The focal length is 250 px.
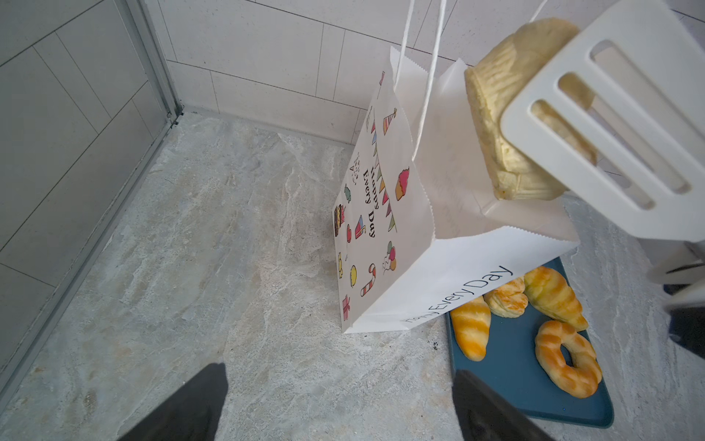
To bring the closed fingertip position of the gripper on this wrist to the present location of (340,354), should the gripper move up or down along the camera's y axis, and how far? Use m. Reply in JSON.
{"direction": "down", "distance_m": 0.113}

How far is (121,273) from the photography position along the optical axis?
1.156 ft

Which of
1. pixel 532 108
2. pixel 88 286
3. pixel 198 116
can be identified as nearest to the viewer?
pixel 532 108

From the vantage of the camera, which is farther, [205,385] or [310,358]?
[310,358]

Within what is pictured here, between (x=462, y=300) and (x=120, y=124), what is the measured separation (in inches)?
23.65

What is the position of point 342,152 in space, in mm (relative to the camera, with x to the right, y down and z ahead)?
(3, -171, 560)

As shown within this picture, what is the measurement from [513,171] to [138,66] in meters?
0.62

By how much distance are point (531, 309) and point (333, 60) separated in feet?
1.88

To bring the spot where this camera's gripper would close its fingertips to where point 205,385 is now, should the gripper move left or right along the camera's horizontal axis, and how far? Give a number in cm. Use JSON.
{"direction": "left", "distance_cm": 4.2}

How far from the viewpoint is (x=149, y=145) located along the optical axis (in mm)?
510

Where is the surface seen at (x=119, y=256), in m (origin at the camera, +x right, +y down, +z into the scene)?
(-0.325, 0.031, 0.363)

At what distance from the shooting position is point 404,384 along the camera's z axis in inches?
14.07

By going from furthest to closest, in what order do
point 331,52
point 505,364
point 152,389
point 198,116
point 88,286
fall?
point 198,116
point 331,52
point 505,364
point 88,286
point 152,389

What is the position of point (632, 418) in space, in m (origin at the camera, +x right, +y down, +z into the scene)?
(0.480, 0.282, 0.404)

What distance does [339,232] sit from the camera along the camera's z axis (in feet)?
1.36

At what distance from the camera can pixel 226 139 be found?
1.672ft

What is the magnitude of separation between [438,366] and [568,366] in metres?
0.22

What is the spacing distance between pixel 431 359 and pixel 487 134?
0.35 metres

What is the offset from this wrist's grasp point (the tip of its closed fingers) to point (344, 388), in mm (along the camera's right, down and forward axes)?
(6, 149, 245)

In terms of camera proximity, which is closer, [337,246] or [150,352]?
[150,352]

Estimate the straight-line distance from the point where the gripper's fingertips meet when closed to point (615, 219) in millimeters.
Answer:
136

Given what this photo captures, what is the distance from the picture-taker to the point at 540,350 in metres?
0.41

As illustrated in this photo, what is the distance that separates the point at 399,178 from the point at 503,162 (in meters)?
0.09

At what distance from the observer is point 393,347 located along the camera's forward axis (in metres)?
0.38

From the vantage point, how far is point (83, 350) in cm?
30.3

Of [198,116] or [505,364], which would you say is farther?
[198,116]

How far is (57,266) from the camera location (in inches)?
13.94
